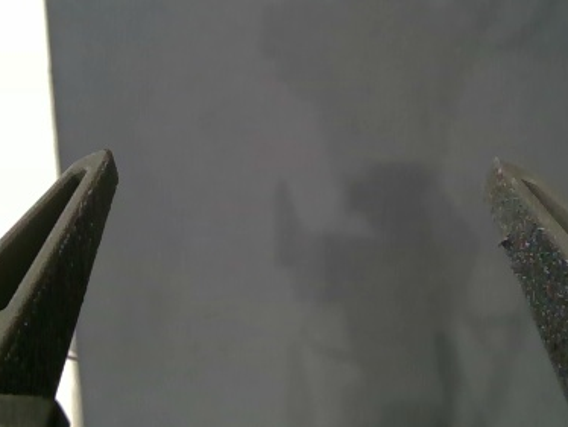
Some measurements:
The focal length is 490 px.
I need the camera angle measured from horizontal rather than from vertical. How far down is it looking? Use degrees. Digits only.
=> 75
